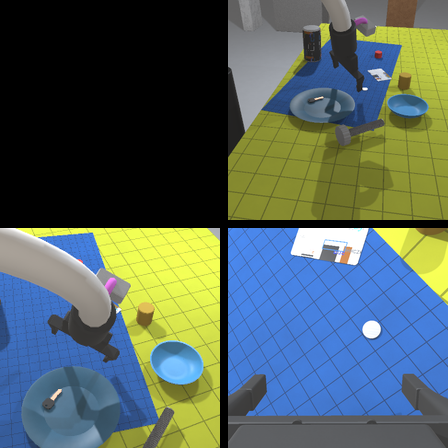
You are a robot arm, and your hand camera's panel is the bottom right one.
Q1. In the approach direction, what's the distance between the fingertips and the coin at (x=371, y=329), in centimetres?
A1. The coin at (x=371, y=329): 4.8 centimetres.

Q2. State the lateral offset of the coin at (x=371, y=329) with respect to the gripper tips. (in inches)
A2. Around 1.5 inches to the right.

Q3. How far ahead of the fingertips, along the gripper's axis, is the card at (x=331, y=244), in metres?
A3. 0.095 metres forward.

